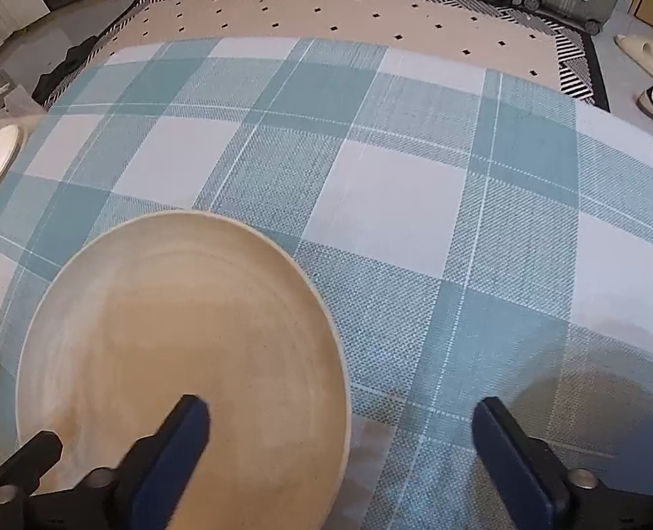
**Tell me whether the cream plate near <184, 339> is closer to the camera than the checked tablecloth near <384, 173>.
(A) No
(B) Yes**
(B) Yes

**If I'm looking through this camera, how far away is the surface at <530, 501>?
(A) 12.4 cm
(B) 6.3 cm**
(B) 6.3 cm

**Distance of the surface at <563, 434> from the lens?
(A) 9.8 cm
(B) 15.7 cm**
(B) 15.7 cm

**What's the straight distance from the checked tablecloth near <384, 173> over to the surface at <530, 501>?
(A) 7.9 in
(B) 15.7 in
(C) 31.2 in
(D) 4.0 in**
(A) 7.9 in

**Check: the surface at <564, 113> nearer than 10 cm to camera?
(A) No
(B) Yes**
(A) No

